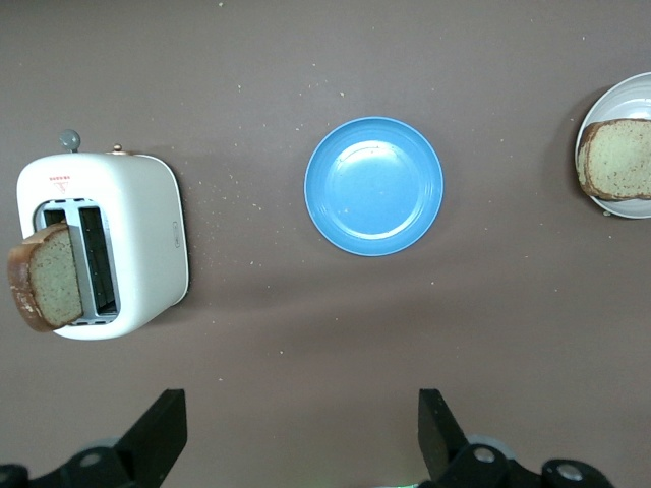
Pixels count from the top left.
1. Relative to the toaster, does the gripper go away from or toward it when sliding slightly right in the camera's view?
Away from.
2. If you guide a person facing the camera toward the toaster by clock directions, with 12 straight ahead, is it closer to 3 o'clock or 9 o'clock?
3 o'clock.
